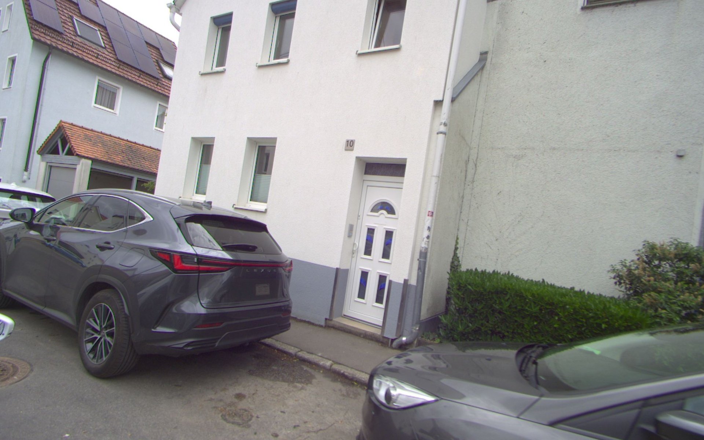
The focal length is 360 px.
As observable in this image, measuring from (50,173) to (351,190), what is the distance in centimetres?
1443

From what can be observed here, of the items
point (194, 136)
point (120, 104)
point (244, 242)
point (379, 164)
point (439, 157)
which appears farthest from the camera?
point (120, 104)

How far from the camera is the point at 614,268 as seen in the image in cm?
483

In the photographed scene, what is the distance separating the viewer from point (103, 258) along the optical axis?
11.0 ft

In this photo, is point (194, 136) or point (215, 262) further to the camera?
point (194, 136)

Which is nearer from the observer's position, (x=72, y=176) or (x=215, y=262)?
(x=215, y=262)

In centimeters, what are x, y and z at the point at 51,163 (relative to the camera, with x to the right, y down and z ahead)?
(-1138, -240, 1362)

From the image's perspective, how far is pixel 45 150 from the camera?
1390cm

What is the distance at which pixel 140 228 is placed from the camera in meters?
3.32

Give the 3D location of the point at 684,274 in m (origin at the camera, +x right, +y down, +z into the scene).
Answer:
(3.51, 0.45, 3.84)

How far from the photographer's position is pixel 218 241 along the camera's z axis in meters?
3.43

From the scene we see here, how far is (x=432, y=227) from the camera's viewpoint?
4.74m

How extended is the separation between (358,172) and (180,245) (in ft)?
9.96

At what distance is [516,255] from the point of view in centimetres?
547

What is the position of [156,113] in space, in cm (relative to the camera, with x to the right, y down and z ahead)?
(-1089, -618, 2000)

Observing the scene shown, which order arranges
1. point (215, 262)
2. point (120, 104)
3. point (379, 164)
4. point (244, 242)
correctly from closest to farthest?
point (215, 262)
point (244, 242)
point (379, 164)
point (120, 104)

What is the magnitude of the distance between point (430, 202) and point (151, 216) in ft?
10.6

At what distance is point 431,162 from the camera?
4.95m

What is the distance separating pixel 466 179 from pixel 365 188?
166 cm

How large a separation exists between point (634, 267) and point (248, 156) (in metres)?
6.05

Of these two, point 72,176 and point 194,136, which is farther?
point 72,176

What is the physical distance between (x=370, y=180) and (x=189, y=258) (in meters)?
3.26

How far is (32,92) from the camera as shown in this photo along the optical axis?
15467 millimetres
